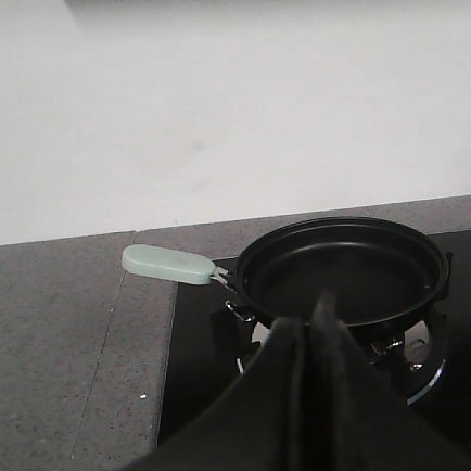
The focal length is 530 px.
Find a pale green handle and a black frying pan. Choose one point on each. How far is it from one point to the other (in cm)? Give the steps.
Pale green handle: at (148, 261), depth ≈ 37.9 cm
Black frying pan: at (384, 271), depth ≈ 45.4 cm
Offset in the image plane ≈ 17.9 cm
Depth offset = 45.4 - 37.9 = 7.5 cm
Straight-line distance = sqrt(offset in the image plane^2 + depth offset^2) = sqrt(17.9^2 + 7.5^2) = 19.4 cm
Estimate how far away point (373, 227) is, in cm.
48.8
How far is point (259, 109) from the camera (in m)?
0.624
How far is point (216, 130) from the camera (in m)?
0.629
